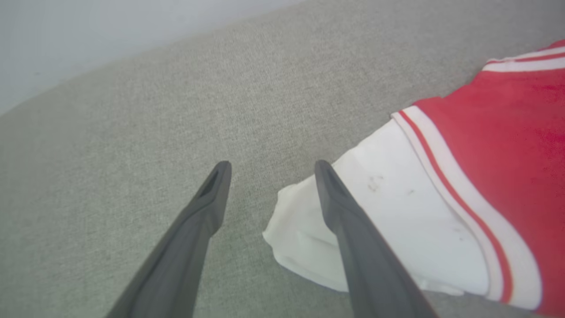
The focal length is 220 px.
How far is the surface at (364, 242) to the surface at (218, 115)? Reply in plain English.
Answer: The straight-line distance between the surface at (364, 242) and the surface at (218, 115) is 14.9 cm.
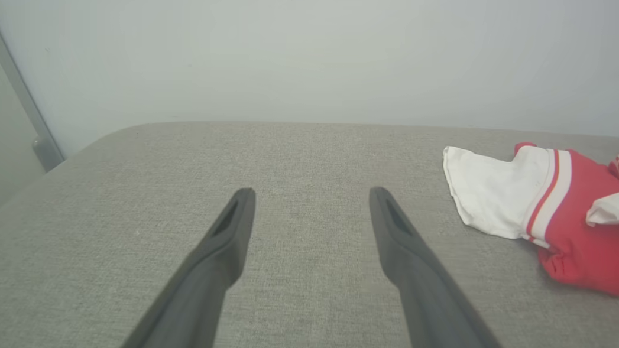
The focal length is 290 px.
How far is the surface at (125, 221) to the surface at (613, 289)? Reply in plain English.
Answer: The straight-line distance between the surface at (125, 221) and the surface at (613, 289) is 38.6 cm.
